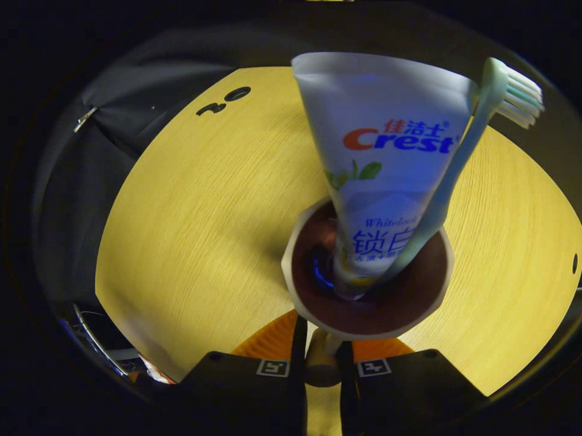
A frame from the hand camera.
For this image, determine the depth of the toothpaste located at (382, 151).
0.037m
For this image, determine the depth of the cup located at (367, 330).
0.067m
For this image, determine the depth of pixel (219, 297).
0.194m
